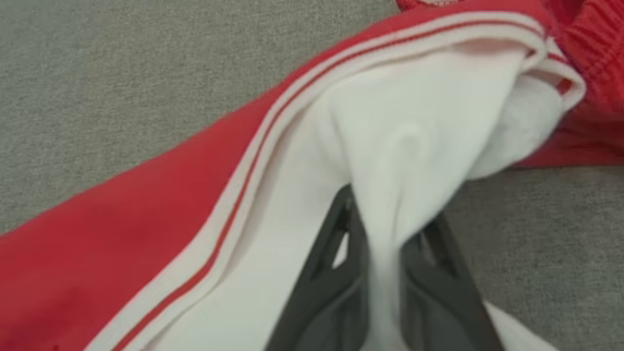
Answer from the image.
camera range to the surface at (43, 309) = 20.0 centimeters.
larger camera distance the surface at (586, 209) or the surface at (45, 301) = The surface at (45, 301).
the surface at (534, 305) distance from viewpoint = 16.5 centimeters.
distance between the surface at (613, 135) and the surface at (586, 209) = 2.8 centimeters.
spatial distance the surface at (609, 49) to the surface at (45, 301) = 20.2 centimeters.
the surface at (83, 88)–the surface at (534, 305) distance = 22.5 centimeters.
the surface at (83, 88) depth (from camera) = 27.0 centimeters.
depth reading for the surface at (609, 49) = 14.0 centimeters.
